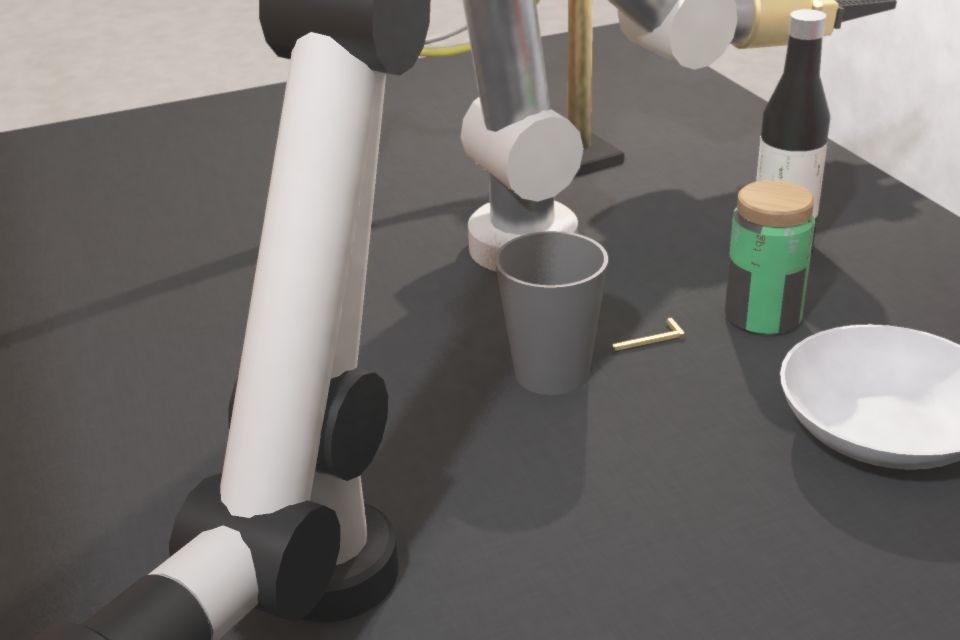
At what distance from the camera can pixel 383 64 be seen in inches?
24.85

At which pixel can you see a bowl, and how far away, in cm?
(878, 394), 92.4 cm

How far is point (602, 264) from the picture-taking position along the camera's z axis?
91.8 cm

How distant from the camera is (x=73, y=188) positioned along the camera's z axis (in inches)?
51.57

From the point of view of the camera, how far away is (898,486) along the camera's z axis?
0.84 meters

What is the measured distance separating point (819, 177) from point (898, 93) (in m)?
0.70

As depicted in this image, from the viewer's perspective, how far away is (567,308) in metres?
0.89

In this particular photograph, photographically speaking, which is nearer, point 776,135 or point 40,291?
point 776,135

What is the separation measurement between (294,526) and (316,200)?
178 millimetres

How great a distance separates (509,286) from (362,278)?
0.763ft

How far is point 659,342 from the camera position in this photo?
3.295ft

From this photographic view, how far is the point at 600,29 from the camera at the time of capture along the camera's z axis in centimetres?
169.1

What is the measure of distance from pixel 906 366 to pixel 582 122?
498mm

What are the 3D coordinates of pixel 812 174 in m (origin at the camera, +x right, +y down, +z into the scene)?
(0.305, -0.134, 1.066)

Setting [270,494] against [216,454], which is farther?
[216,454]

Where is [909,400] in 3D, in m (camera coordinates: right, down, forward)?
(0.339, 0.064, 0.916)

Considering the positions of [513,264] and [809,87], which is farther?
[809,87]

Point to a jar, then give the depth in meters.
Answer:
[769,257], 0.961 meters

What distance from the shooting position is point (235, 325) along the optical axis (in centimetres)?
105.5
